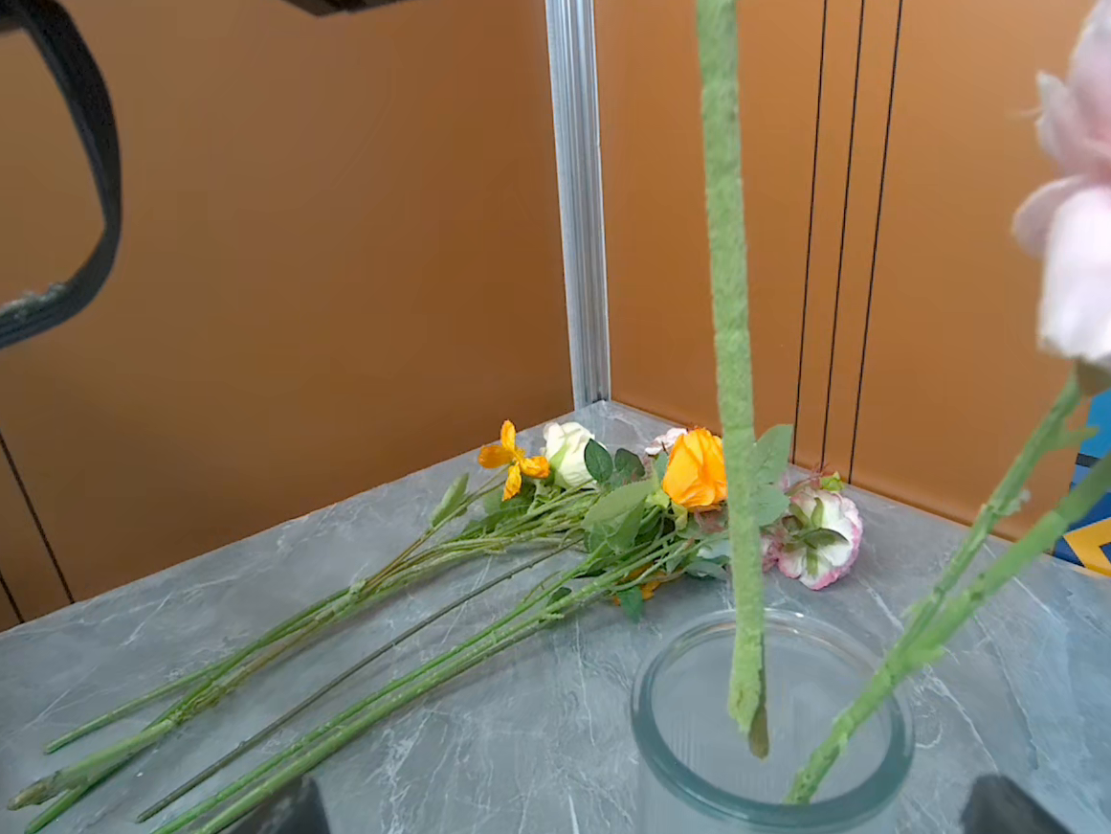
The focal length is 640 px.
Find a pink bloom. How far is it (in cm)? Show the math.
Position in the image: (816, 548)
Opposite edges: (795, 577), (839, 493)
Size in the image = √((839 - 795)² + (577 - 493)²) = 95 px
Actual size ≈ 7.4 cm
Distance = focal length · actual size / size in the image = 640 · 7.4 / 95 = 49.9 cm
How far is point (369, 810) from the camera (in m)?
0.361
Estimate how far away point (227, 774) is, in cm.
38.5
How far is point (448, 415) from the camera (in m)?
0.818
